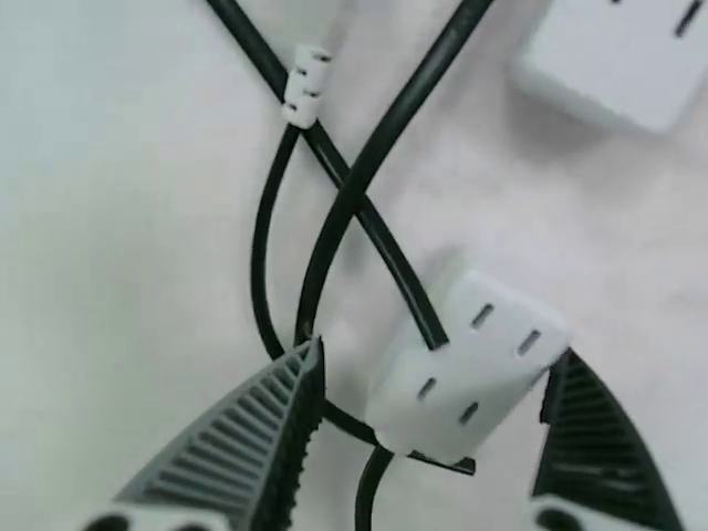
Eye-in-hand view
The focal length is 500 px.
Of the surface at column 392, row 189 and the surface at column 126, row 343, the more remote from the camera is the surface at column 126, row 343.
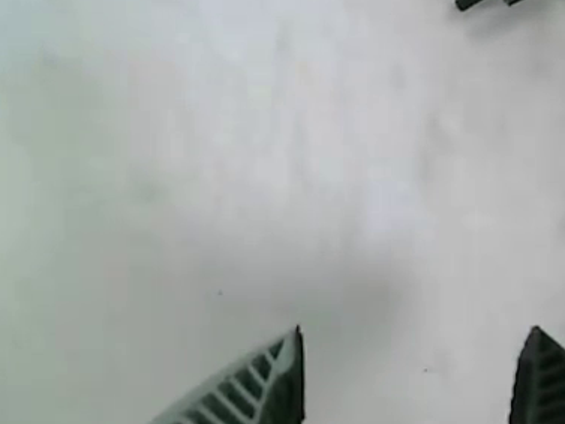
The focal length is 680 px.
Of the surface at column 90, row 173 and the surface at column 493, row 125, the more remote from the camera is the surface at column 90, row 173.
